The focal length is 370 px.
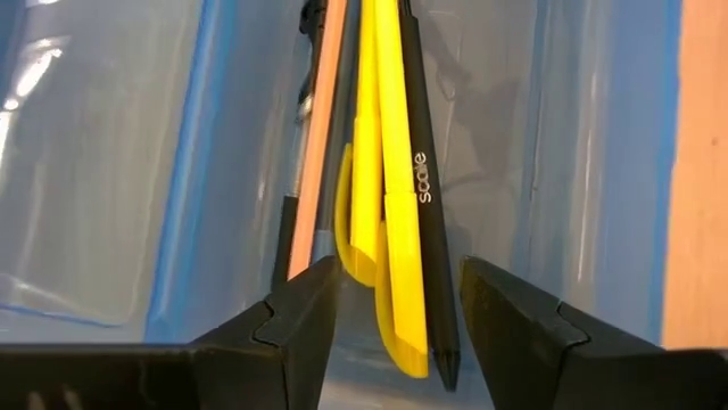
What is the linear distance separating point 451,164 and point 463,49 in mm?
46

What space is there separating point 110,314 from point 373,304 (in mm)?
112

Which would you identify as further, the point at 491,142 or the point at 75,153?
the point at 75,153

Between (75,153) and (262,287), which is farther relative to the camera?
(75,153)

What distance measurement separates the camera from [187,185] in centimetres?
15.3

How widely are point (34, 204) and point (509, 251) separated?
20.6 cm

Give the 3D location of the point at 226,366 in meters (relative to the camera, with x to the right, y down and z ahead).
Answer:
(-0.014, 0.016, 0.037)

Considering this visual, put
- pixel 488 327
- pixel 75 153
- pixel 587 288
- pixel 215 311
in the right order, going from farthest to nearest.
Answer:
pixel 75 153 → pixel 215 311 → pixel 587 288 → pixel 488 327

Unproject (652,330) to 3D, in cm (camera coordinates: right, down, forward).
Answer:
(9.4, 4.0, 12.0)

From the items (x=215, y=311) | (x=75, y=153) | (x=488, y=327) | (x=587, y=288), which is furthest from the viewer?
(x=75, y=153)

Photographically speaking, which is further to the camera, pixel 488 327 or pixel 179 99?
pixel 179 99

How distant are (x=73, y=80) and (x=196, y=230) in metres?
0.099

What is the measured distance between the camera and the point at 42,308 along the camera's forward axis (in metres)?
0.159

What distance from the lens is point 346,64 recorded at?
146mm

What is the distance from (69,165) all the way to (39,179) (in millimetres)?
17

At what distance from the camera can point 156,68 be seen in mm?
164

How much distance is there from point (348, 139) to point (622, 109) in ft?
0.327

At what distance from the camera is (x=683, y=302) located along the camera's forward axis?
0.120 meters

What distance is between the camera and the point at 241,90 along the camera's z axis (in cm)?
15.5

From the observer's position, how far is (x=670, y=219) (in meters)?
0.124

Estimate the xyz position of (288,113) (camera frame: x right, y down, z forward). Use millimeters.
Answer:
(-32, -39, 151)

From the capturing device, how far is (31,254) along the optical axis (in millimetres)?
163

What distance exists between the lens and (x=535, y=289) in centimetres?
8.0
